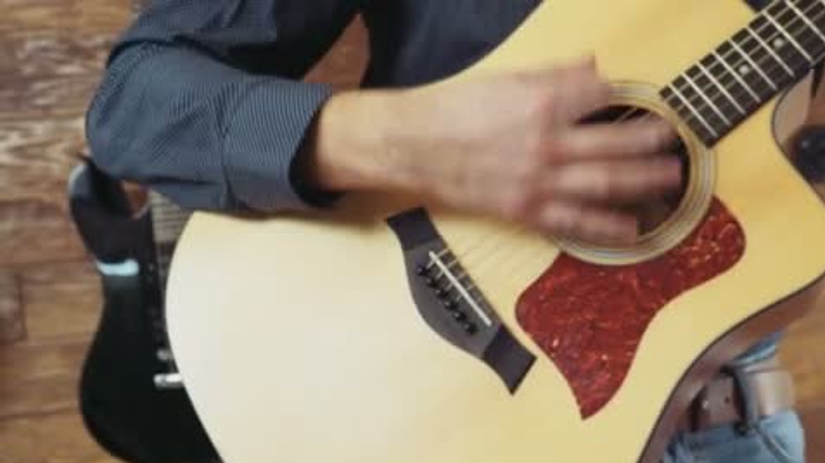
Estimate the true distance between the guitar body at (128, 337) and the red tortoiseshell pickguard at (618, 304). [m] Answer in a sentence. The actual distance between the guitar body at (128, 337) and the red tortoiseshell pickguard at (618, 304) is close to 0.70 m.
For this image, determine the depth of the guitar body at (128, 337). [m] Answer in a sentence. The photo places the guitar body at (128, 337) at a depth of 1.84 m.
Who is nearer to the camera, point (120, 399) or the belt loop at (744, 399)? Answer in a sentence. In the comparison between point (120, 399) and the belt loop at (744, 399), the closer to the camera is the belt loop at (744, 399).
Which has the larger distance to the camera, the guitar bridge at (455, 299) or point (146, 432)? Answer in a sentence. As for the guitar bridge at (455, 299) and point (146, 432), the farther away is point (146, 432).
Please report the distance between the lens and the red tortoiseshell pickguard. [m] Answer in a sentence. The red tortoiseshell pickguard has a depth from the camera of 1.35 m.
